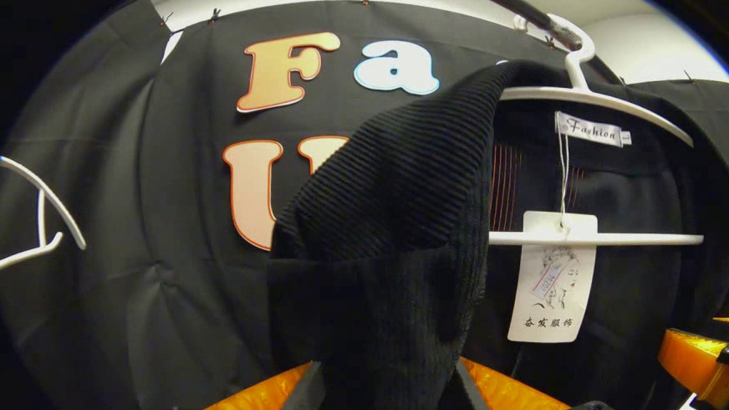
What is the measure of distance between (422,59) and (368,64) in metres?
0.170

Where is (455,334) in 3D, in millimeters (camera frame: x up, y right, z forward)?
(-63, 39, 99)

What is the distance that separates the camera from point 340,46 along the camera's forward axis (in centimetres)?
69.6

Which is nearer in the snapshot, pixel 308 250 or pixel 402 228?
pixel 402 228

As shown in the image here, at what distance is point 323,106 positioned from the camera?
674mm

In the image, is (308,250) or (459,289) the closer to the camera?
(459,289)

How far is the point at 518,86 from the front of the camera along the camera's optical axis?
0.394ft

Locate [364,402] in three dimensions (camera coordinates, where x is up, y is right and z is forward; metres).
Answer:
(-0.116, -0.003, 0.104)

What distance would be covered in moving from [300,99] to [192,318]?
2.552 feet

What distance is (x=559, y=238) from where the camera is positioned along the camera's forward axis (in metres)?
0.116

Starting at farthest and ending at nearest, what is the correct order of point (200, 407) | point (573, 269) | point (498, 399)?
point (200, 407)
point (573, 269)
point (498, 399)

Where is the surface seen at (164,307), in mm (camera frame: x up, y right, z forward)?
(-293, -583, 548)

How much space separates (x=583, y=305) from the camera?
0.351 feet

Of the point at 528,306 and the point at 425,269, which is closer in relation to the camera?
the point at 425,269

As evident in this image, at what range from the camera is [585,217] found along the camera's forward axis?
4.45 inches

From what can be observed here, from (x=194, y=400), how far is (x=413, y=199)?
94.3 cm

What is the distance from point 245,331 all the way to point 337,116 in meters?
0.772

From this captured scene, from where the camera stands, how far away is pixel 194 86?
64.1 cm

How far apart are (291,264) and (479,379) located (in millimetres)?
122

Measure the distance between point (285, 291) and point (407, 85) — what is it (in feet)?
2.426

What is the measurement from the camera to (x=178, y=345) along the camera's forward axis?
538mm

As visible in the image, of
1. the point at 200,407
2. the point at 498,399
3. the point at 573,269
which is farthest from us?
the point at 200,407

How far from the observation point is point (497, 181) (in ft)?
0.445
